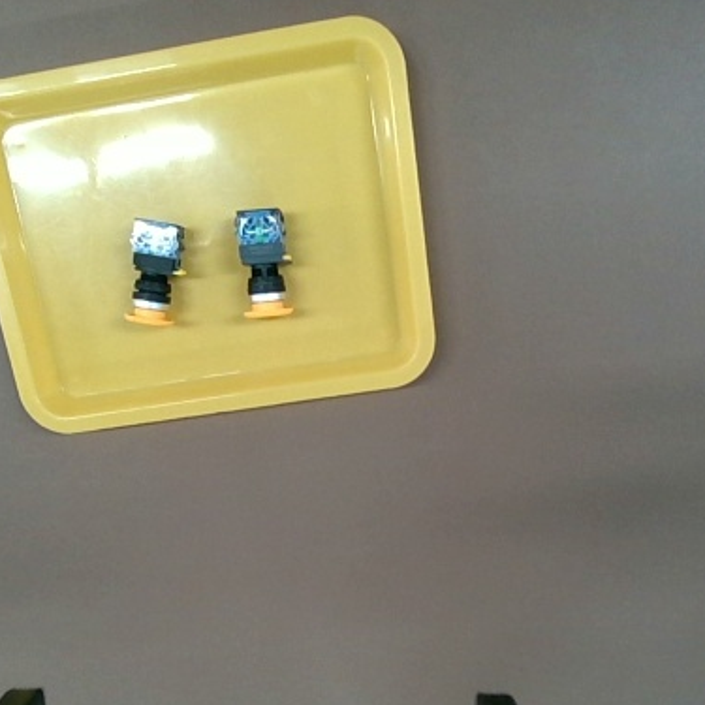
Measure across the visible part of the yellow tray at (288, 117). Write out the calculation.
True size ≈ 26.5 cm
Edge pixels: (170, 49), (230, 408)
Size in the image = √((230 − 170)² + (408 − 49)²) = 364 px
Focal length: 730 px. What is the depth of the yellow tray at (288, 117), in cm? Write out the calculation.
Depth = focal length × true size ÷ size in the image = 730 × 26.5 ÷ 364 = 53.1 cm
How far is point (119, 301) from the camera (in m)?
0.586
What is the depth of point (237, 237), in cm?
56.9
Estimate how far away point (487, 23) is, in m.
0.520
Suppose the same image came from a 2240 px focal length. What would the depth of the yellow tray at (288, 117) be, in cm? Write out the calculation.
Depth = focal length × true size ÷ size in the image = 2240 × 26.5 ÷ 364 = 163.1 cm
